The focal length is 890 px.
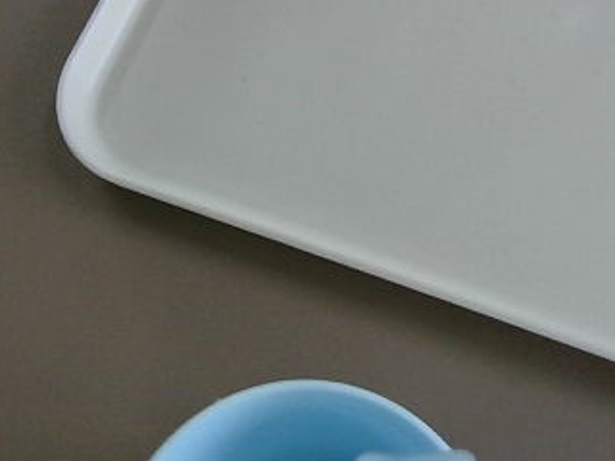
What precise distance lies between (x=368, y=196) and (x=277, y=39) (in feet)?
0.218

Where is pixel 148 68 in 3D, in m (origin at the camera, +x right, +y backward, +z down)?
(-0.055, -0.308, -0.056)

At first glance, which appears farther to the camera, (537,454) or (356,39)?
(356,39)

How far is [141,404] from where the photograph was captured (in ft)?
0.900

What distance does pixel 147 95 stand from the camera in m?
0.305

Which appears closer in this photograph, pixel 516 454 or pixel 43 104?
pixel 516 454

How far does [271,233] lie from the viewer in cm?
27.9

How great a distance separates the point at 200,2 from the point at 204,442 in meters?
0.171

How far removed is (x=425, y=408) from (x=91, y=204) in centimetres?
12.5

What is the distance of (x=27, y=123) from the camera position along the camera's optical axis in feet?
1.003

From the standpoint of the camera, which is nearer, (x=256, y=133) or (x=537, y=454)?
(x=537, y=454)

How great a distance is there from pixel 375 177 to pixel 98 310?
97 millimetres

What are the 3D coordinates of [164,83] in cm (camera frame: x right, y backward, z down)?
(-4.9, -30.5, -5.1)

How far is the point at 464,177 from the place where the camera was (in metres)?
0.285

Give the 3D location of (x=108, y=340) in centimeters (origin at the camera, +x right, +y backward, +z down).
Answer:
(-6.1, -28.1, 3.4)

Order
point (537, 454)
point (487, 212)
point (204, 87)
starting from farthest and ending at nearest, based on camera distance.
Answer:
point (204, 87) → point (487, 212) → point (537, 454)

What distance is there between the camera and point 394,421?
7.51 inches

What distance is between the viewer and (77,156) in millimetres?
288

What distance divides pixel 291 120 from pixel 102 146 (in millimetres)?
63

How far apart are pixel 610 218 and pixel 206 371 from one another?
0.134 metres

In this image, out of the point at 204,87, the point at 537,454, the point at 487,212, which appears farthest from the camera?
the point at 204,87

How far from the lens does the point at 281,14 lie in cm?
30.9

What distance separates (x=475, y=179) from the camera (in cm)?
28.5
